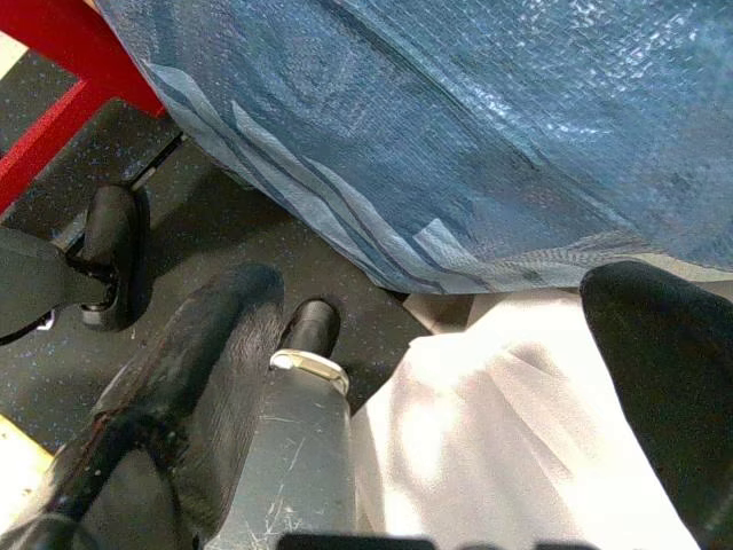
Question: Which one's nearer, the surface at [68, 389] or the surface at [485, 28]?
Answer: surface at [485, 28]

Question: Depth to the surface at [528, 32], please. Use cm.
Answer: 13.2

Question: Does the surface at [495, 185] lie farther from the camera than the surface at [352, 30]? Return a boolean.
Answer: true

Question: Estimate the true distance between the surface at [485, 28] and the surface at [495, 185]. Use cm.
Answer: 7.0

Question: What's the camera's distance to the surface at [665, 251] (cm)?
Answer: 17.8

Question: More than 37 cm between the camera and the surface at [117, 265]? Return a boolean.
Answer: true

